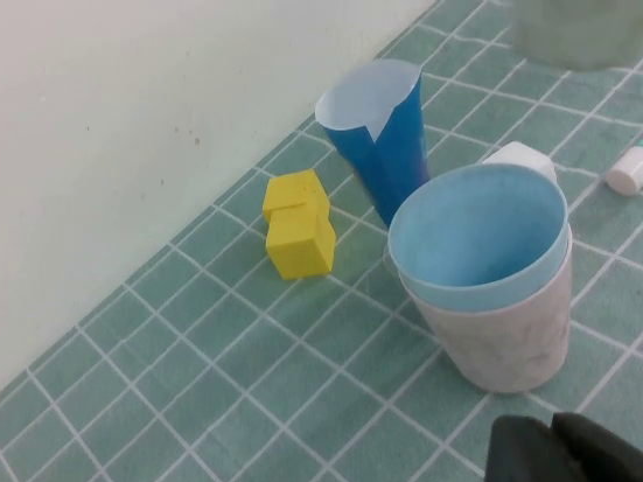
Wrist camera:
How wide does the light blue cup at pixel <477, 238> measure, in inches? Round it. About 3 inches.
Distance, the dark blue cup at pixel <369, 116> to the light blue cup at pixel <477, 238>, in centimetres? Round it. About 9 centimetres.
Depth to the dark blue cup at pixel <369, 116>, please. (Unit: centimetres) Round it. About 38 centimetres.
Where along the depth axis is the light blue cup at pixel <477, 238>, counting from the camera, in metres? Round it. About 0.37 metres.
